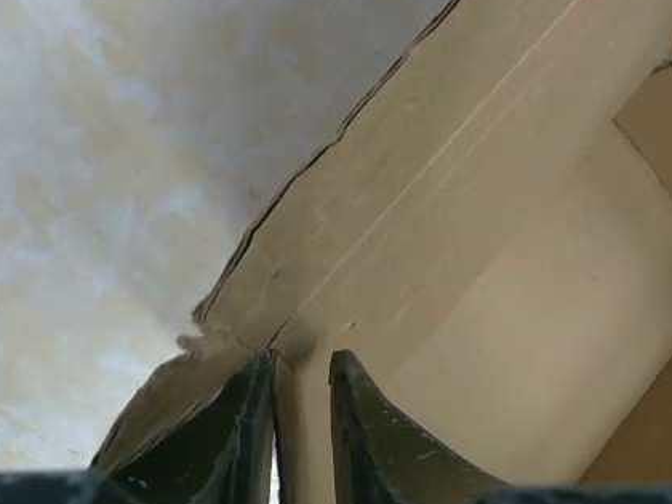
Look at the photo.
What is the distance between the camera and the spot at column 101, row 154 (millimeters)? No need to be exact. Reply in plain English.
Its depth is about 304 mm.
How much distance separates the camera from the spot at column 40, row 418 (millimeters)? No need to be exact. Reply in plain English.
297 mm or so.
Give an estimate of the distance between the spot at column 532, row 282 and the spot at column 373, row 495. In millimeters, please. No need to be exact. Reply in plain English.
Around 327 mm.
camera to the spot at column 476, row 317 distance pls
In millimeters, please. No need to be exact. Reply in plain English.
The spot at column 476, row 317 sits about 362 mm away.
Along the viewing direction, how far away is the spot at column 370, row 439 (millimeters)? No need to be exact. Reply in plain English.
Estimated at 92 mm.
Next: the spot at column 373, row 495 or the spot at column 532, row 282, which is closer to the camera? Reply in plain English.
I'd say the spot at column 373, row 495.
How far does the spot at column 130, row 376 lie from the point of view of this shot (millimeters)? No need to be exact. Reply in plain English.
The depth is 311 mm.
